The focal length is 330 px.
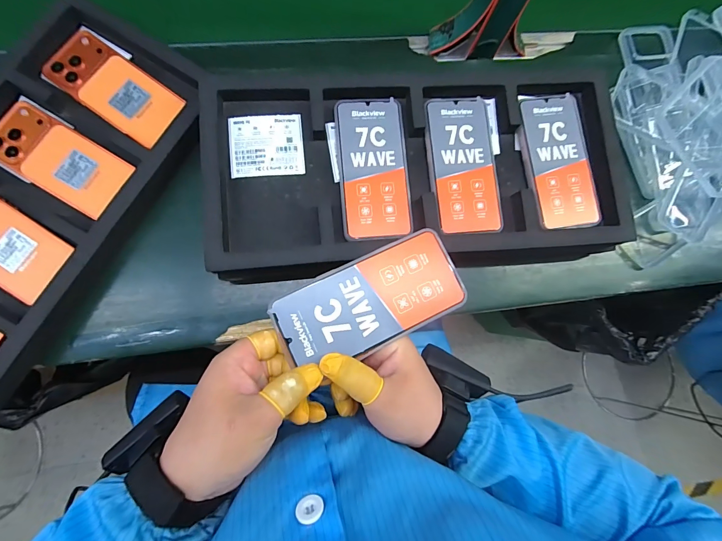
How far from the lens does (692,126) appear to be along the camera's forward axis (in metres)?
0.448

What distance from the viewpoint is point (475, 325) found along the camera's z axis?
1.180m

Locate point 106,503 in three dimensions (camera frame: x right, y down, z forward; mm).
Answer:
(-167, 153, 213)

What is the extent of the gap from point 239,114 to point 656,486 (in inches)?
21.60

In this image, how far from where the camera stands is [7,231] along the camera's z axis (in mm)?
368

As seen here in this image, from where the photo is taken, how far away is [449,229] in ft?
1.251

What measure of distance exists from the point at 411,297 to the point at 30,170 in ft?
1.506

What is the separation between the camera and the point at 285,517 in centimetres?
23.1

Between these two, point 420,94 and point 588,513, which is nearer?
point 588,513

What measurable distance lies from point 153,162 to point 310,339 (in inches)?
11.40

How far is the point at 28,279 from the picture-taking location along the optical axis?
0.360 metres

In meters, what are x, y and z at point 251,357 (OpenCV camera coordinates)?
(-0.089, 0.071, 0.267)

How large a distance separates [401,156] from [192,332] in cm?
32.1

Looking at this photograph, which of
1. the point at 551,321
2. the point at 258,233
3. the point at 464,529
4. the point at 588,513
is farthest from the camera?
the point at 551,321

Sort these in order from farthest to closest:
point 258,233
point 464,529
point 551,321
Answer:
point 551,321, point 258,233, point 464,529

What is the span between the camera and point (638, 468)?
0.968 ft

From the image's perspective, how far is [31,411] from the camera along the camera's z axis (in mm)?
541

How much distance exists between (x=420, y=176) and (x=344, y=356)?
23.5 centimetres

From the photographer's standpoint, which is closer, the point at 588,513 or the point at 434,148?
the point at 588,513

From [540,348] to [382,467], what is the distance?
115.3cm

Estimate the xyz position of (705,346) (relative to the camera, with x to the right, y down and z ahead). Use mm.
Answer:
(815, 181, 792)

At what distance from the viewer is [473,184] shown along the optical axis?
391mm

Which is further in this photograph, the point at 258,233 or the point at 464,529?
the point at 258,233
